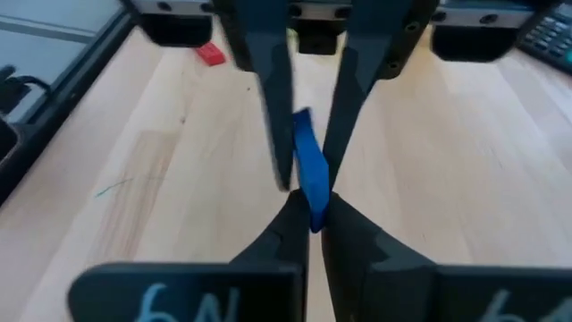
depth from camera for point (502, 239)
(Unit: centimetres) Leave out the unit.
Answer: 22.3
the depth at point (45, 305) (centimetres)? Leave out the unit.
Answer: 15.5
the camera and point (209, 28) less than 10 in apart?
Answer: Yep
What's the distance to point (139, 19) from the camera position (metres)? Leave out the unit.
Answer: 0.135
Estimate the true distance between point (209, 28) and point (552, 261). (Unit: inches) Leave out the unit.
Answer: 11.5
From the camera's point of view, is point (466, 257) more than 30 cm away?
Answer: Nope
